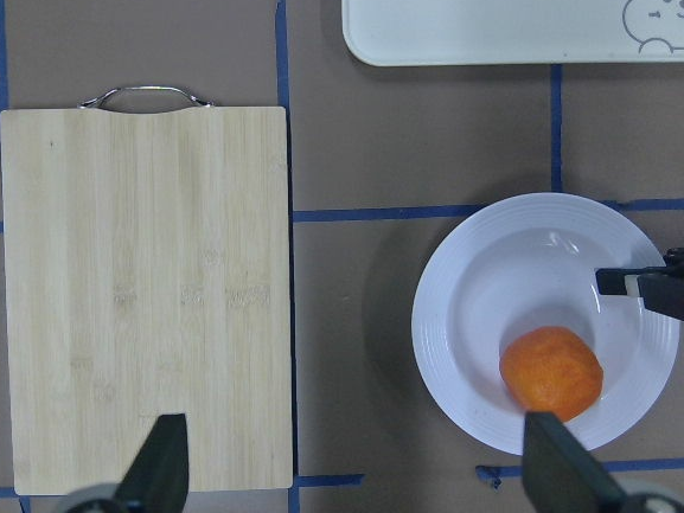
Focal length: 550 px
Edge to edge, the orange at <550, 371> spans 7.3 cm.
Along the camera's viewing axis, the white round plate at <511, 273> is 48.1 cm out.
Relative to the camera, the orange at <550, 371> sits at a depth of 43.4 cm.
